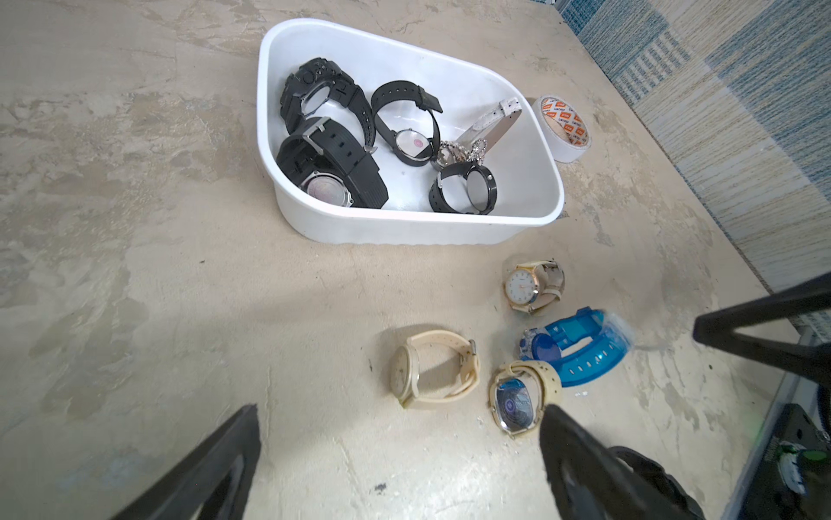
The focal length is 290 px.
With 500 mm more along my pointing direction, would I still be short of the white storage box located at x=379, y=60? No
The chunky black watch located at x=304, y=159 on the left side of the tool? Yes
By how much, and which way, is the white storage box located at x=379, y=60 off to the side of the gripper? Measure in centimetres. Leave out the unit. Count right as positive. -1.9
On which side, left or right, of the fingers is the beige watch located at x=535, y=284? right
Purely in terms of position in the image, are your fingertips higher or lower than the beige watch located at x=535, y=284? Lower
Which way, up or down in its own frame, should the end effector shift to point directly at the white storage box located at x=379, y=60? up
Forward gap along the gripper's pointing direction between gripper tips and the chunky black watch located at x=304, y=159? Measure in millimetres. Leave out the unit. 137
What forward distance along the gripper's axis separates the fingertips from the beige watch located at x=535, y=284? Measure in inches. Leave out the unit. 5.6
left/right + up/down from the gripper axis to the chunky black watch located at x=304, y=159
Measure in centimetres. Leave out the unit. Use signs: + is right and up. [-6.5, 5.2]
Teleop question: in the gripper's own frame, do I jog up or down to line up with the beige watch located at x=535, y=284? down
